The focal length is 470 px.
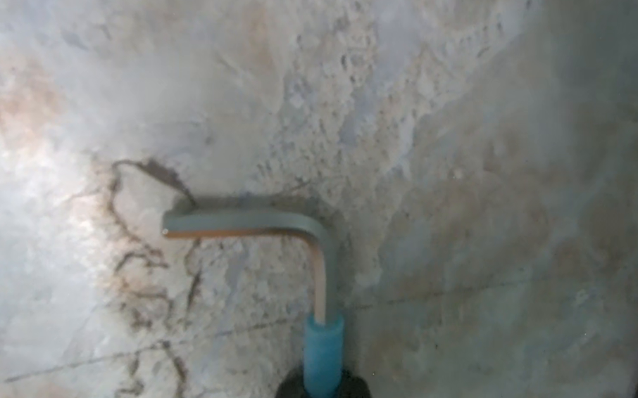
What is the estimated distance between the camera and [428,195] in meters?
0.085

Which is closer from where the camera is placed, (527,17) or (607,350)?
(527,17)

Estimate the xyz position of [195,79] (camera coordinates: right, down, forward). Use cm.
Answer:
(-1.9, -1.7, 7.1)

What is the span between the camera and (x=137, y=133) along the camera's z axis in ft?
0.239

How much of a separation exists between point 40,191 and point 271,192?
0.121 feet

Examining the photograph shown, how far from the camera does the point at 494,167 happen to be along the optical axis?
3.31 inches

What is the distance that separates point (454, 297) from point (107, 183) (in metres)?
0.066

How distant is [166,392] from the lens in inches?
3.77

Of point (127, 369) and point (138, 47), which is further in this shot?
point (127, 369)

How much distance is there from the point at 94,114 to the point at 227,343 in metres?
0.046

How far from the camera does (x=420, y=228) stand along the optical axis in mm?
88

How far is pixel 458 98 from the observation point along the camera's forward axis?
7.8 cm

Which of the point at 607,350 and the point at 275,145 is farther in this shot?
the point at 607,350

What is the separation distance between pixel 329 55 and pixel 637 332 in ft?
0.287

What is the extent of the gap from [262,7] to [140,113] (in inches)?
0.95

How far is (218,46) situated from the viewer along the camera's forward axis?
6.9 cm

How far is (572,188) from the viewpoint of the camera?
3.48 inches

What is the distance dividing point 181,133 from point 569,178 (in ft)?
0.225

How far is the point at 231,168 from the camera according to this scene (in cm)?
7.8

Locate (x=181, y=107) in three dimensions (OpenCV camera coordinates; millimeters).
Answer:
(-21, -13, 72)

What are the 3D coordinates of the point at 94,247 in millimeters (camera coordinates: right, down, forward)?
(-38, 7, 81)
